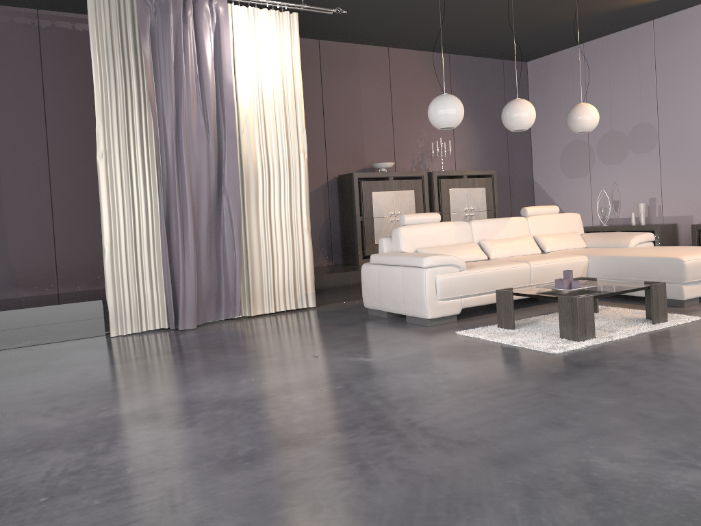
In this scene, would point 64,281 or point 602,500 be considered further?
point 64,281

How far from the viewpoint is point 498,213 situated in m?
8.14

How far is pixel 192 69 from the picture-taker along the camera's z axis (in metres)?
5.14

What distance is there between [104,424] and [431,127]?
6237mm

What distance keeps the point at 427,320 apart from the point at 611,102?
4.89 metres

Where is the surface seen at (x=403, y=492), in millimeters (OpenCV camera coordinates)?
(163, 798, 1865)

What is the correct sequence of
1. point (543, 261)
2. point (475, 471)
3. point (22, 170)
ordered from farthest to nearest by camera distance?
point (22, 170)
point (543, 261)
point (475, 471)

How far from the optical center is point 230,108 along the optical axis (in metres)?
5.31

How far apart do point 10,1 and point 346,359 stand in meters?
4.57

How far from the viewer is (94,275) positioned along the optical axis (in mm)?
5960

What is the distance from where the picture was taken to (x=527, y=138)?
8998 millimetres

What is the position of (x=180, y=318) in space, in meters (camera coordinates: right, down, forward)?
(-1.41, 0.71, 5.03)

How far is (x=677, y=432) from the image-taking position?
7.25 feet

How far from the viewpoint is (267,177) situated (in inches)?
222

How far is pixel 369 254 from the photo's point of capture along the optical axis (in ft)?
23.3

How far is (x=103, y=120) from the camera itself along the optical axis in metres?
4.94

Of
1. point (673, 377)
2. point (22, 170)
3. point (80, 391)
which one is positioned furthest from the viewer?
point (22, 170)

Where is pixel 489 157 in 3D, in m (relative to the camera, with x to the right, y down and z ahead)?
(1.97, -1.08, 8.60)

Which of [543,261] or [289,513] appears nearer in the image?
[289,513]

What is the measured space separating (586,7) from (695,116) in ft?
5.86

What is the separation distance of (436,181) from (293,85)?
2.57m

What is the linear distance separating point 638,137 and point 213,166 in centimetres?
532
